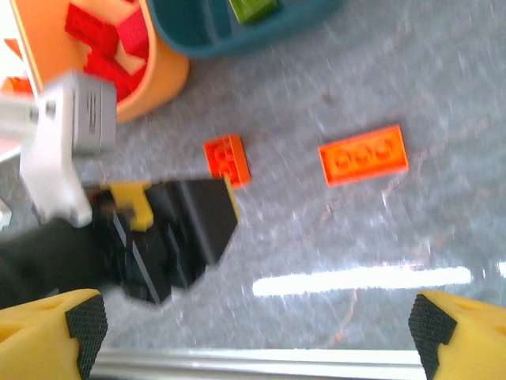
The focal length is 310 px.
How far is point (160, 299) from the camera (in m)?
0.17
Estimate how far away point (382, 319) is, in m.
0.27
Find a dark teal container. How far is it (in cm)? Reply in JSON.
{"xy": [199, 28], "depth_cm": 28.8}
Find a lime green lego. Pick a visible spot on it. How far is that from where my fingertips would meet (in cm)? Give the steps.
Where the fingertips would meet: pixel (257, 303), depth ≈ 9.3 cm
Lime green lego: pixel (251, 15), depth ≈ 25.4 cm
Forward = object depth - fingertip depth = 25.4 - 9.3 = 16.1 cm
Right of the fingertips ≈ -0.4 cm
Down from the fingertips ≈ -17.7 cm
Distance = sqrt(forward^2 + right^2 + down^2) = sqrt(16.1^2 + (-0.4)^2 + (-17.7)^2) = 23.9 cm
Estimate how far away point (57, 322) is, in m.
0.07
